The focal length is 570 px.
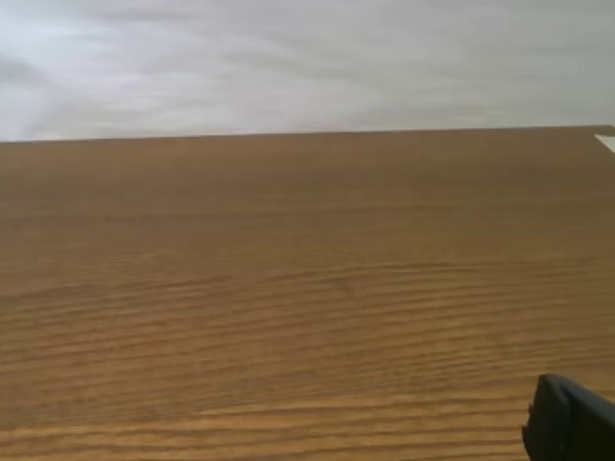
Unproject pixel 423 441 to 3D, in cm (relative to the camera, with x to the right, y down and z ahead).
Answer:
(6.1, 11.2, 30.6)

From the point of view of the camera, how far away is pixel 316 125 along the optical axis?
65.2cm

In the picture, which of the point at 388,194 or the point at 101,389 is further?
the point at 388,194

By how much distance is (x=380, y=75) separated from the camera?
0.637 m

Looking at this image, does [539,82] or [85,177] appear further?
[539,82]

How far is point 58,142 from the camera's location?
0.582m

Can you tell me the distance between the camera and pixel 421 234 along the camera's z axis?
1.592ft

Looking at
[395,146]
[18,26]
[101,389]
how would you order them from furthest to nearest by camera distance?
1. [395,146]
2. [18,26]
3. [101,389]

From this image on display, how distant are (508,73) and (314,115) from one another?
0.230 metres

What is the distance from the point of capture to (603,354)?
380 mm

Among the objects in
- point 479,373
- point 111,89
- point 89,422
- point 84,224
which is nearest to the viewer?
point 89,422

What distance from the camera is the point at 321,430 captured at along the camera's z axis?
11.99 inches

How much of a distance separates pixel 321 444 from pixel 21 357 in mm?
185

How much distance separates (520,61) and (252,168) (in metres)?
0.341

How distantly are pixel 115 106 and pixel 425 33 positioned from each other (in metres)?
0.340

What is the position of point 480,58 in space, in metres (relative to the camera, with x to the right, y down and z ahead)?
(0.192, -0.193, 0.655)

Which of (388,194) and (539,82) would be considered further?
(539,82)

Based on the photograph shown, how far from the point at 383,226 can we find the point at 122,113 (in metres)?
0.305

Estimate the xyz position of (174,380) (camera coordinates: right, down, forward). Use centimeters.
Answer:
(-7.8, 8.7, 32.3)

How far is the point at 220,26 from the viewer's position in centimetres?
56.6

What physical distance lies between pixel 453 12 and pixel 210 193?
0.329 meters

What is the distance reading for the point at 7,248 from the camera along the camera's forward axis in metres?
0.415

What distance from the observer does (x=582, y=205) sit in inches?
21.91
